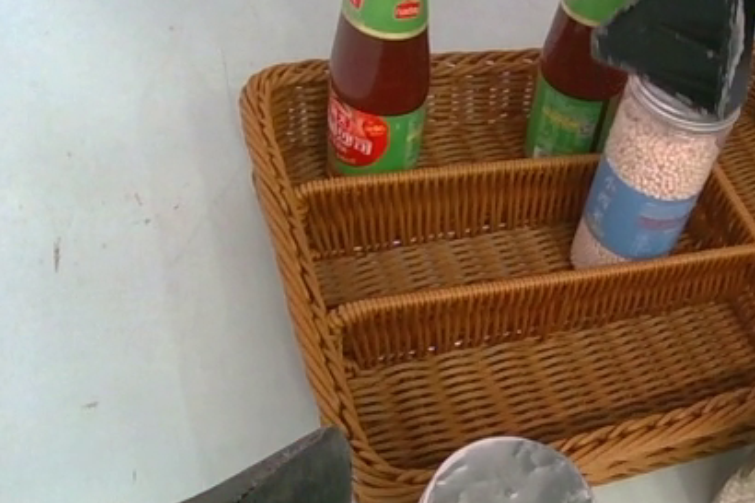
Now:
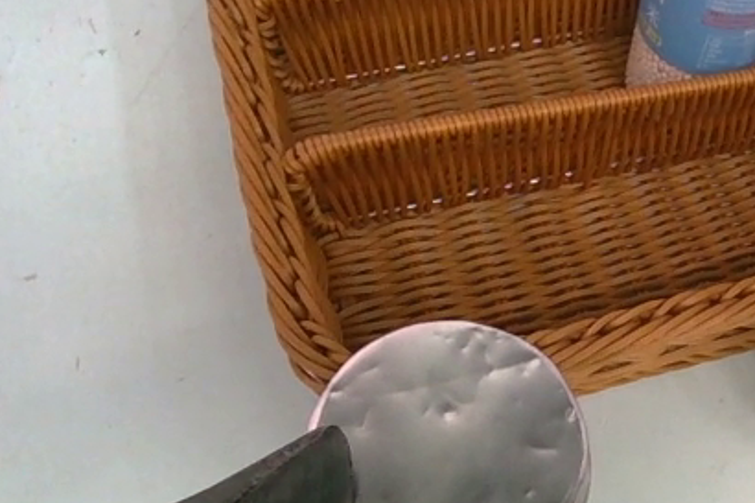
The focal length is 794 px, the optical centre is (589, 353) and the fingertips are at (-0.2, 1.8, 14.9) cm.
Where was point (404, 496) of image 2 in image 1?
out of view
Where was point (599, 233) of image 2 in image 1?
[554, 375]
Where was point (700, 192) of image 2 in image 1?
[629, 344]
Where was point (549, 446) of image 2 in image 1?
out of view
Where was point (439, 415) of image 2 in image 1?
[506, 496]
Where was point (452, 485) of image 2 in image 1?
out of view
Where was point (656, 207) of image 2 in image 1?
[597, 355]
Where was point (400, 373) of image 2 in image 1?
[480, 469]
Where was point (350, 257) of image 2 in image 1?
[363, 391]
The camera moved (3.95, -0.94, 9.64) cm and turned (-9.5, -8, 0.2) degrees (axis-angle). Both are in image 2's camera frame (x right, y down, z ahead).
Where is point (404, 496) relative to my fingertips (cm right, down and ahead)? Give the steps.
In image 1: out of view, so can't triangulate
Depth by eye ~ 15.2 cm
Right of the camera = (x - centre x) * depth / focal length = (404 - 589) * 15.2 / 794 = -3.5 cm
Down from the camera = (y - centre y) * depth / focal length = (496 - 353) * 15.2 / 794 = 2.7 cm
From the fingertips = (right, down, depth) - fingertips = (-3.5, 2.7, 15.2) - (-0.2, 1.8, 14.9) = (-3.3, 0.9, 0.3) cm
Between the fingers? maybe
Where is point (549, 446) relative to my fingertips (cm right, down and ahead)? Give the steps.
In image 1: out of view, so can't triangulate
Depth by eye ~ 16.0 cm
Right of the camera = (x - centre x) * depth / focal length = (549 - 589) * 16.0 / 794 = -0.8 cm
Down from the camera = (y - centre y) * depth / focal length = (446 - 353) * 16.0 / 794 = 1.9 cm
From the fingertips = (right, down, depth) - fingertips = (-0.8, 1.9, 16.0) - (-0.2, 1.8, 14.9) = (-0.6, 0.1, 1.1) cm
Between the fingers? maybe
